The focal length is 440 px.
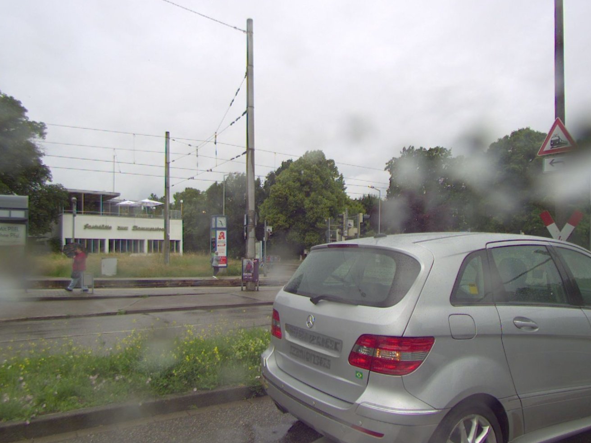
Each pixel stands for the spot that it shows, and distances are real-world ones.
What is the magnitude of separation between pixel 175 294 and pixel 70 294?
3302mm

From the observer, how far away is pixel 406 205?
57.5 metres

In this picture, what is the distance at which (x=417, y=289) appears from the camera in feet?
8.22

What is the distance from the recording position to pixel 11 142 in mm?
41345

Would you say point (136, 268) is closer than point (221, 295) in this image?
No

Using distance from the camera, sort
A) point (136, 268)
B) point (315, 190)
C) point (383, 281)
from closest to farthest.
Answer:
point (383, 281), point (136, 268), point (315, 190)

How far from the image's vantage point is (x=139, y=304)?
12.9 meters

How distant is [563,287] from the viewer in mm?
3132

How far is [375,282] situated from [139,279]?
909 inches

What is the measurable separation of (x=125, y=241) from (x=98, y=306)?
39732 mm

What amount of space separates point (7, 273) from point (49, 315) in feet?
13.2

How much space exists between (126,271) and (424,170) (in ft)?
208

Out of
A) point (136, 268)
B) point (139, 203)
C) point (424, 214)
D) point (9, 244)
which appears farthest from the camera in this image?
point (139, 203)

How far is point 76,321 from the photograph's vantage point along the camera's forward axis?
15.4 meters

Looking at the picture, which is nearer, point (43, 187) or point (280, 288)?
point (280, 288)

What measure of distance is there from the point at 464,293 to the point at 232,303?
11866 millimetres

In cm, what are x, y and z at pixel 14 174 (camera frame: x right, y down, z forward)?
(-2546, -410, 4045)

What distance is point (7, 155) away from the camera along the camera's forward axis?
4055cm

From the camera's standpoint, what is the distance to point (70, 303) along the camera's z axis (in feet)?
42.0

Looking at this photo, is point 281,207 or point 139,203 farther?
point 281,207

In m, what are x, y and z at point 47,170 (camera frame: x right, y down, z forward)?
(-25.28, -4.92, 45.60)

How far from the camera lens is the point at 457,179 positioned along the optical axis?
7897cm

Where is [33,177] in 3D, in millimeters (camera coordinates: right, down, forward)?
(-24926, -3982, 42469)
